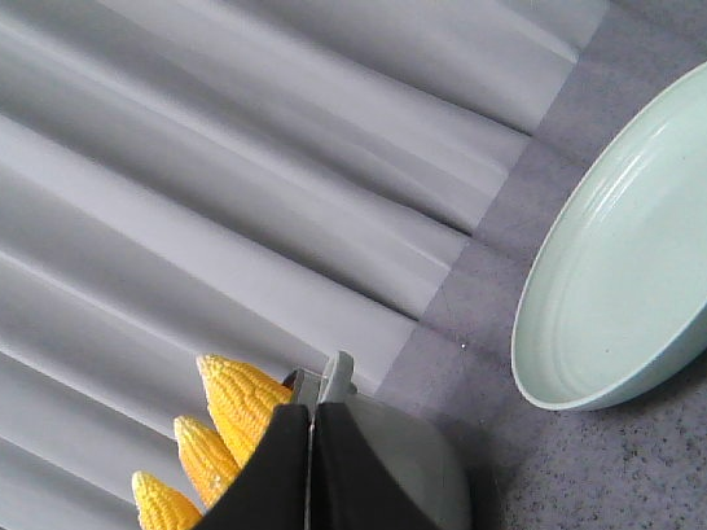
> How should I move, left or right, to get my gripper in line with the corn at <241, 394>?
left
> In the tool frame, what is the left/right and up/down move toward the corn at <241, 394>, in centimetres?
left by 4.6 centimetres, then down by 15.7 centimetres
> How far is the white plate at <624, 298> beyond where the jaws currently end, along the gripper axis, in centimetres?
21.3 centimetres
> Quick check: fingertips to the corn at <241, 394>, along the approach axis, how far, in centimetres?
29.0 centimetres
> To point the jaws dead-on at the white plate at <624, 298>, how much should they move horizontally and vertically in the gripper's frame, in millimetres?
right by 168 millimetres, then down by 55 millimetres
